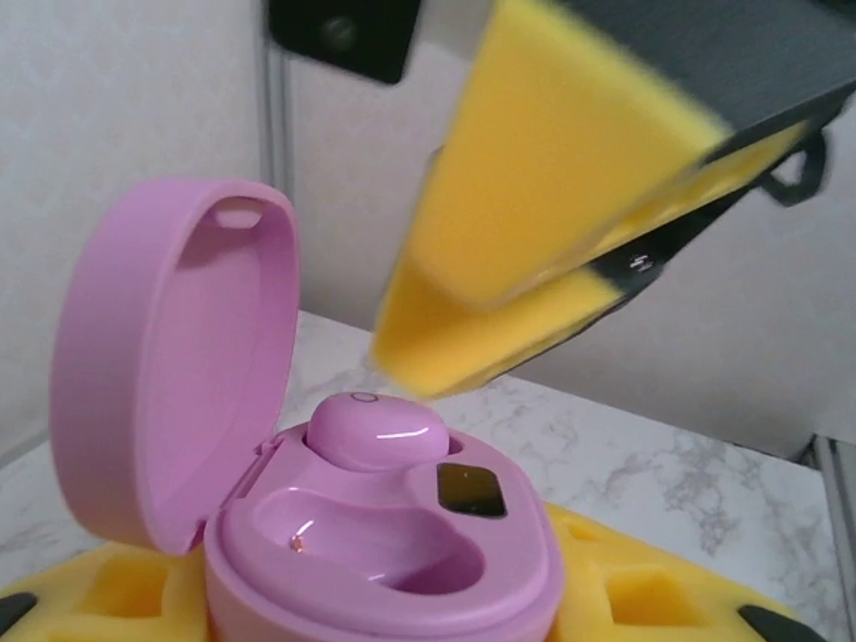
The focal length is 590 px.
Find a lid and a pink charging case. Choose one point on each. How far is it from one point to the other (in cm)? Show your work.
Lid: pixel (178, 328), depth: about 7.1 cm
Pink charging case: pixel (385, 564), depth: about 6.6 cm
Difference in the image plane: about 3.7 cm
Depth difference = 7.1 - 6.6 = 0.5 cm
Distance = sqrt(difference in the image plane^2 + depth difference^2) = sqrt(3.7^2 + 0.5^2) = 3.7 cm
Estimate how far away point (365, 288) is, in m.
0.861
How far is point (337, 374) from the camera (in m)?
0.710
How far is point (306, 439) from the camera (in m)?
0.088
